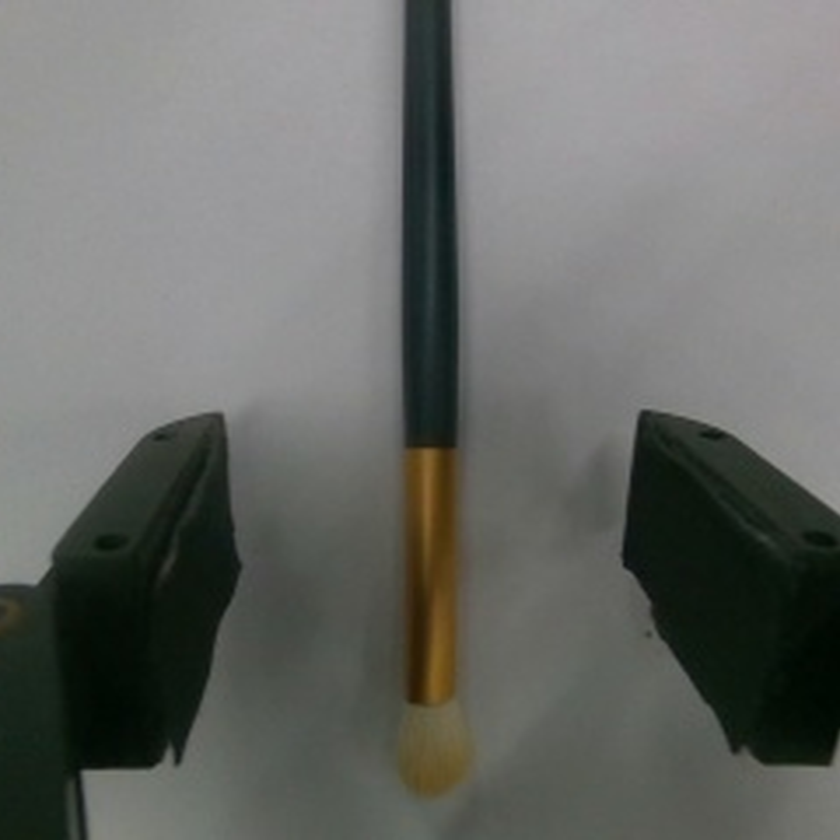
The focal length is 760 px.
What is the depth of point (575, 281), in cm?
11.3
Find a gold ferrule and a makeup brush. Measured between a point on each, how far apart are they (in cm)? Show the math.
Gold ferrule: pixel (432, 547), depth ≈ 10.8 cm
Makeup brush: pixel (432, 733), depth ≈ 11.1 cm
Difference in the image plane ≈ 2.8 cm
Depth difference = 11.1 - 10.8 = 0.3 cm
Distance = sqrt(difference in the image plane^2 + depth difference^2) = sqrt(2.8^2 + 0.3^2) = 2.8 cm
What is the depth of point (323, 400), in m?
0.11
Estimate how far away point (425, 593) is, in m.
0.11
